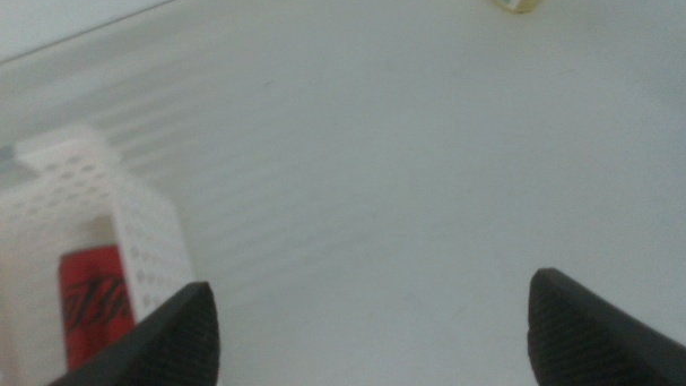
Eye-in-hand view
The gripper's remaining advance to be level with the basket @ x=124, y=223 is 18.6 centimeters.
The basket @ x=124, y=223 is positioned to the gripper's left.
